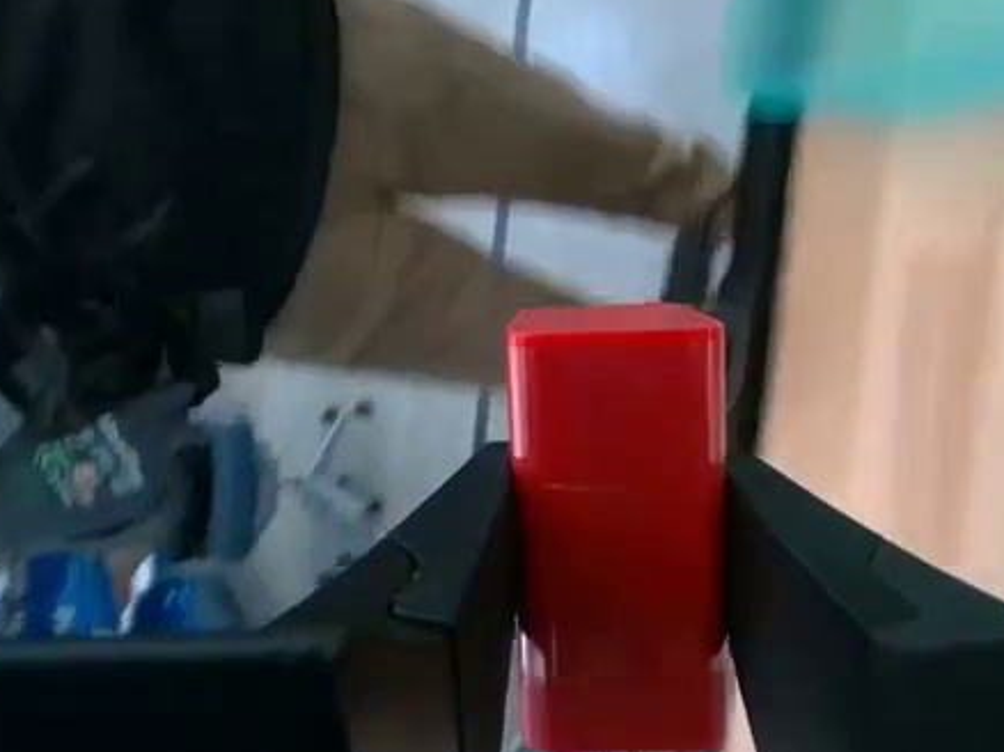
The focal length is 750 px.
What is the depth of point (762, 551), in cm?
8.0
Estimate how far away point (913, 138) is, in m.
0.287
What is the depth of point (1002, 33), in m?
0.261
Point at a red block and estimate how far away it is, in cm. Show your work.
Location: (615, 367)
Edges: (524, 530), (721, 527)
Apparent size = sqrt((721 - 524)^2 + (530 - 527)^2) = 197 px
True size: about 2.3 cm
Distance = focal length * true size / apparent size = 750 * 2.3 / 197 = 8.8 cm
